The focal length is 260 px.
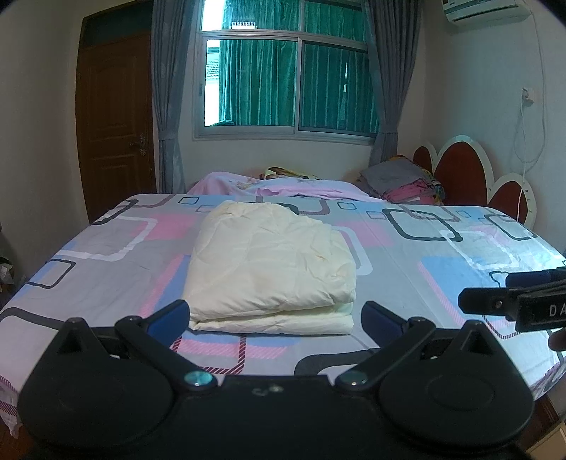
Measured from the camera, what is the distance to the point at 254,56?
1838 millimetres

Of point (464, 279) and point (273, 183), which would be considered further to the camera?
point (273, 183)

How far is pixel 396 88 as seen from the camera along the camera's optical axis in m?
1.900

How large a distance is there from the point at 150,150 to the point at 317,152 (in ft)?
4.758

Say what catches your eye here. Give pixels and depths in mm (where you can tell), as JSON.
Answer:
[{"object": "bed", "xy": [442, 268], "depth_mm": 567}, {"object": "cream folded garment", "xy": [270, 265]}]

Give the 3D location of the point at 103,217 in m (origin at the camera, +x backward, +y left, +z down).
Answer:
(-0.695, 0.550, -0.071)

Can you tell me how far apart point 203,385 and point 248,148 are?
7.309ft

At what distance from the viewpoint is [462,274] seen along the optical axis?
54.1 centimetres

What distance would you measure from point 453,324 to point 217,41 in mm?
2430

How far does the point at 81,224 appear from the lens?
2.143 m

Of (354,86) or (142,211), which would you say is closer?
(142,211)

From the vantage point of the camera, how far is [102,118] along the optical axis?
177.5 centimetres

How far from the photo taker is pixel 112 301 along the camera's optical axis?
39.3cm

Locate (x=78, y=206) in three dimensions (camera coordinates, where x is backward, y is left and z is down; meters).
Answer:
(-2.061, 2.007, -0.336)

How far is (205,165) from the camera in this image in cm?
212.9

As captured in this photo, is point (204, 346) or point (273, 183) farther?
point (273, 183)

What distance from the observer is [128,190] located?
2094 millimetres

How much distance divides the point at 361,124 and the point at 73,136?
107.30 inches
